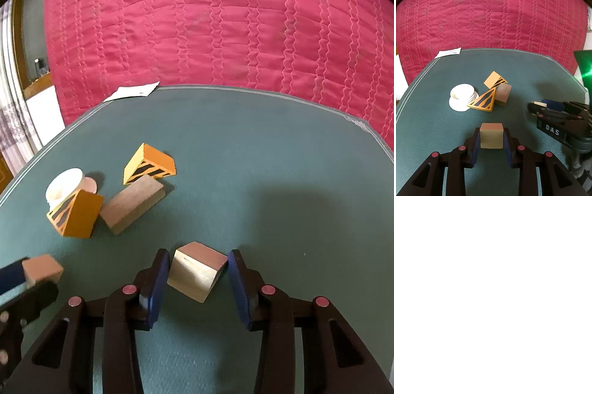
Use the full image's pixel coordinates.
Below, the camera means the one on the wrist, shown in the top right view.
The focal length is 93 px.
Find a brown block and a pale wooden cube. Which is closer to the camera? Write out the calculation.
Brown block: pixel (502, 94), depth ≈ 18.8 cm
Pale wooden cube: pixel (492, 135), depth ≈ 11.3 cm
Depths: 11.3 < 18.8
Answer: pale wooden cube
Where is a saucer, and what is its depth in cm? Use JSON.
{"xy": [458, 106], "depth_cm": 16.8}
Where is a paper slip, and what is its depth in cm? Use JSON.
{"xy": [448, 53], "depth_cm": 41.1}
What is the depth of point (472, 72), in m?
0.272
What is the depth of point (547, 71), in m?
0.326
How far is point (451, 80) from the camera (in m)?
0.241
